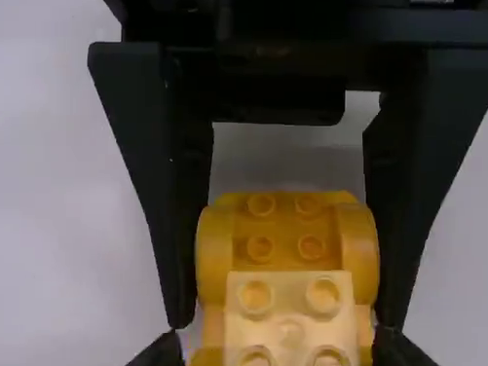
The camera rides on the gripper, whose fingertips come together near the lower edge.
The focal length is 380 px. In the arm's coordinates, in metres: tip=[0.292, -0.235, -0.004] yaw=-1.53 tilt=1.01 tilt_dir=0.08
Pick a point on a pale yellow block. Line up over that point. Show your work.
Pale yellow block: pixel (290, 310)
Going straight down, the gripper lands at: (279, 349)
Offset right in the image ≈ 0.003 m
Offset up in the image ≈ 0.009 m
Image right, in the arm's axes = (cos(yaw), sin(yaw)) = (cos(-1.53), sin(-1.53)) = (0.041, -0.999)
Image up, in the arm's axes = (-sin(yaw), cos(yaw)) = (0.999, 0.041)
Move = offset right × image right + offset up × image up = 0.003 × (0.041, -0.999) + 0.009 × (0.999, 0.041) = (0.009, -0.003) m
New position = tip + move = (0.292, -0.235) + (0.009, -0.003) = (0.301, -0.238) m
Distance to move = √(0.009² + (-0.003)²) = 0.009 m
Lined up before the move (within 0.02 m)? 0.009 < 0.02, so yes
